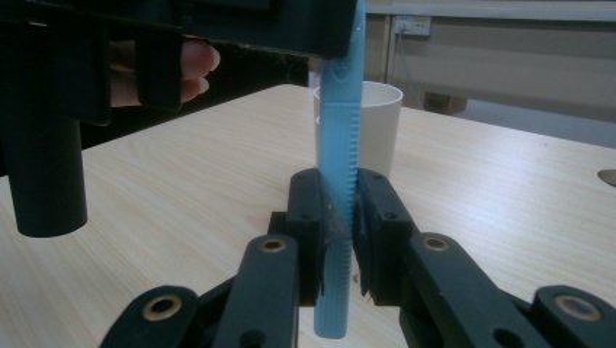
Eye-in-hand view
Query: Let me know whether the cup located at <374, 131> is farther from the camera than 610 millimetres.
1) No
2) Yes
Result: 1
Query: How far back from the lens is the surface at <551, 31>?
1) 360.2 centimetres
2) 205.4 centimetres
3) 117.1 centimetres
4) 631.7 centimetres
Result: 3
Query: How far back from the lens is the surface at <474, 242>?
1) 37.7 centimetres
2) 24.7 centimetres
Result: 2
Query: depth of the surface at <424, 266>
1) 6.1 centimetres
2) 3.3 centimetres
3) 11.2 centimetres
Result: 1
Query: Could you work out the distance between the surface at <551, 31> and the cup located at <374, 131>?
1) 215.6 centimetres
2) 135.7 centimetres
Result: 2
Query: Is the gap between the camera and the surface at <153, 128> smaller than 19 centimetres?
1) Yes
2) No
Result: 2
